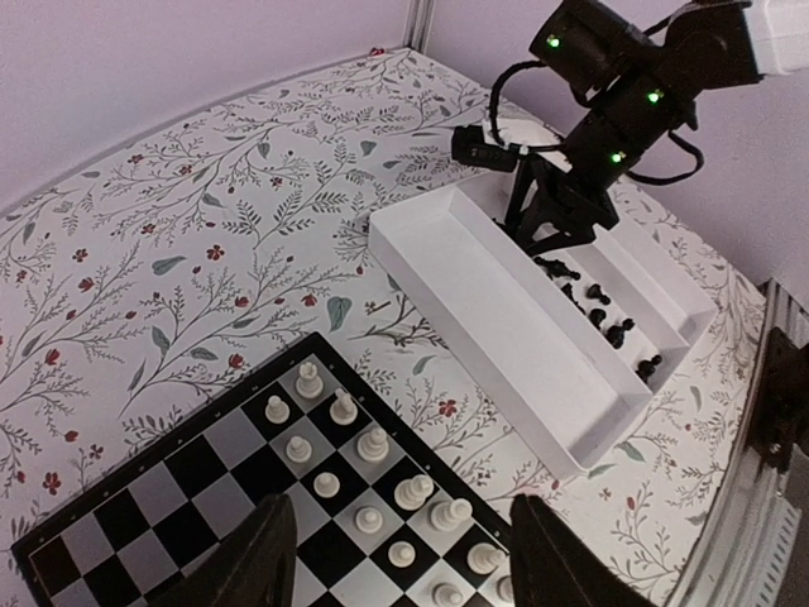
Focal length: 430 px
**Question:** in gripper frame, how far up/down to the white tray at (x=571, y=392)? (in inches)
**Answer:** down 5

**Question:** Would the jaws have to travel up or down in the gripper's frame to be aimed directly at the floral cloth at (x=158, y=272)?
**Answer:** down

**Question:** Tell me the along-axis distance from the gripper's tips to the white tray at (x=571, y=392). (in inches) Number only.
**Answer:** 8

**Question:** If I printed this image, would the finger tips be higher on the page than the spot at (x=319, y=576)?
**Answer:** yes

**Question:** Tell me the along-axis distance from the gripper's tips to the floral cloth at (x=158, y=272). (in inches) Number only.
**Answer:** 10

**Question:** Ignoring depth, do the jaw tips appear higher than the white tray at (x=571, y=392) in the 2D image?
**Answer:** no

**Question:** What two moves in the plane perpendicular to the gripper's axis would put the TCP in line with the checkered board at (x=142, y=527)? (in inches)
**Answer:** left 6, then down 5

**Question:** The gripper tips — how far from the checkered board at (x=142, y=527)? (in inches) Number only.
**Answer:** 8

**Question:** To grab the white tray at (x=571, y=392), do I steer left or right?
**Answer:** right

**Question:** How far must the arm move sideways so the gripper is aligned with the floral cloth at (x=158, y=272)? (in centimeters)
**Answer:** left 21

